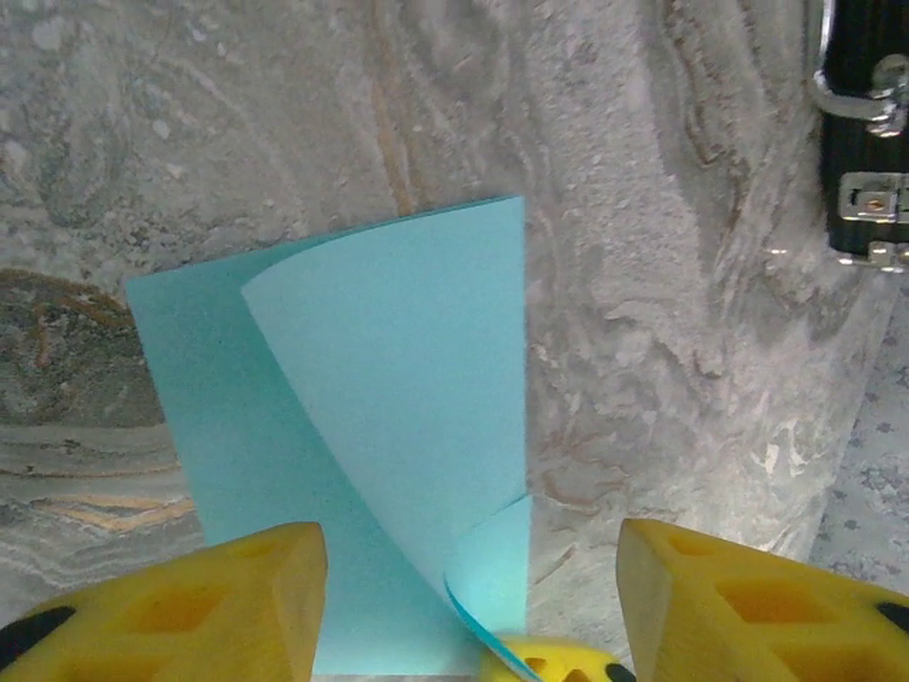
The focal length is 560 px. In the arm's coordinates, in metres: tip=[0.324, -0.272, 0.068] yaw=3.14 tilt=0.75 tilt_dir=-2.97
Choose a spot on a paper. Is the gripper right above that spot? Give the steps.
Paper: at (338, 372)
Spot straight below the gripper: (313, 436)
Gap right in the image ≈ 0.008 m
Gap up in the image ≈ 0.014 m
Image right, in the arm's axes = (cos(yaw), sin(yaw)) = (cos(3.14), sin(3.14)) = (-1.000, 0.002)
Image up, in the arm's axes = (-sin(yaw), cos(yaw)) = (-0.002, -1.000)
Move = gap right × image right + gap up × image up = 0.008 × (-1.000, 0.002) + 0.014 × (-0.002, -1.000) = (-0.008, -0.014) m
Goal = tip + move = (0.324, -0.272) + (-0.008, -0.014) = (0.316, -0.286) m
Length of the move = √((-0.008)² + (-0.014)²) = 0.016 m
Lined up (within 0.02 m)? 0.016 < 0.02, so yes
